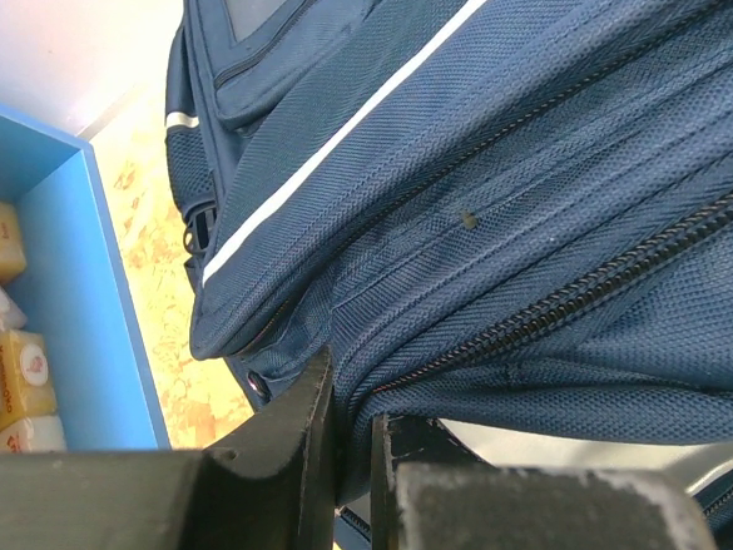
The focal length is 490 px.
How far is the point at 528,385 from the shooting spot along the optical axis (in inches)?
3.98

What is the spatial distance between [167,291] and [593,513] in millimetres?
377

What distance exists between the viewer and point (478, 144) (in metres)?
0.099

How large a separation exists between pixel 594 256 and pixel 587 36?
1.55 inches

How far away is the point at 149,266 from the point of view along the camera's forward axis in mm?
385

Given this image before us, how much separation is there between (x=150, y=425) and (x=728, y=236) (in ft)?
1.171

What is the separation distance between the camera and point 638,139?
0.289 feet

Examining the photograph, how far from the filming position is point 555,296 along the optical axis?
3.64 inches

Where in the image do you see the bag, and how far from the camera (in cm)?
[541, 160], 9.5 cm

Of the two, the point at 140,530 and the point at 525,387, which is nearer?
the point at 140,530

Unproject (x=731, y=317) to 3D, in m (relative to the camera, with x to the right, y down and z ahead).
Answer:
(0.066, 0.008, 0.085)

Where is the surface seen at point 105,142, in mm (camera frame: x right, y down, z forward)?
(-226, -115, 431)

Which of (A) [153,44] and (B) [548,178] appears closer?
(B) [548,178]

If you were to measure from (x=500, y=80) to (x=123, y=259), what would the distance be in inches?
14.86

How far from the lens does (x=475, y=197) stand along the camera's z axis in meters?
0.100

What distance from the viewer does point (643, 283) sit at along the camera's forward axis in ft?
0.297

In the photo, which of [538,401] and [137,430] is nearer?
[538,401]

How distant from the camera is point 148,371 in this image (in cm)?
36.5
